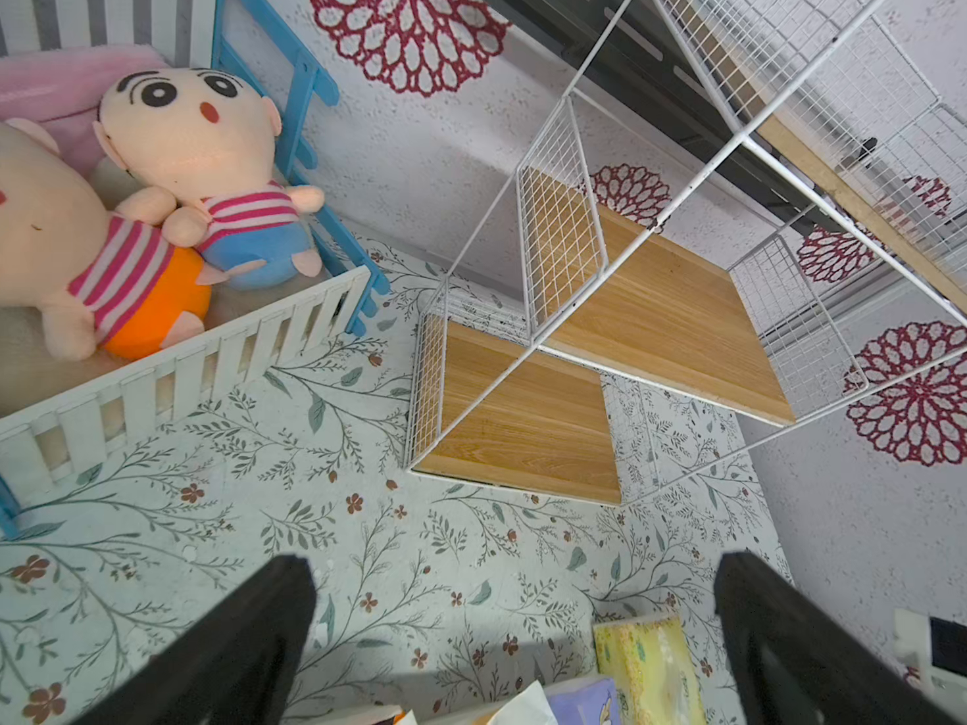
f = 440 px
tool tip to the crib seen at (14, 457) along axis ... 13.4 centimetres
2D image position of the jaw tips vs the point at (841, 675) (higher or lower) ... Higher
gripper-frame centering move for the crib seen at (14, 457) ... Left: 29.8 centimetres and down: 9.2 centimetres
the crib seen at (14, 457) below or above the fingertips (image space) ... Above
